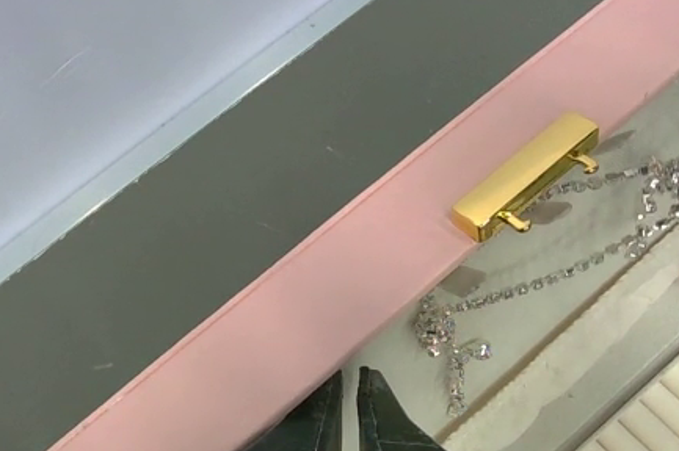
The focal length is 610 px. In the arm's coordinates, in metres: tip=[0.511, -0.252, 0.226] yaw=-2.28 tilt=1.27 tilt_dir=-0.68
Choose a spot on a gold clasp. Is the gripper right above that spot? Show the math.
Gold clasp: pixel (494, 207)
Going straight down, the gripper lands at: (347, 385)
Offset right in the image ≈ 0.031 m
Offset up in the image ≈ 0.019 m
Image right, in the arm's axes = (cos(yaw), sin(yaw)) = (cos(-2.28), sin(-2.28)) = (-0.651, -0.759)
Image up, in the arm's axes = (-sin(yaw), cos(yaw)) = (0.759, -0.651)
Move = offset right × image right + offset up × image up = 0.031 × (-0.651, -0.759) + 0.019 × (0.759, -0.651) = (-0.006, -0.036) m
Goal = tip + move = (0.511, -0.252) + (-0.006, -0.036) = (0.505, -0.288) m
Length of the move = √((-0.006)² + (-0.036)²) = 0.036 m
Lined up (within 0.02 m)? 0.036 ≥ 0.02, so no
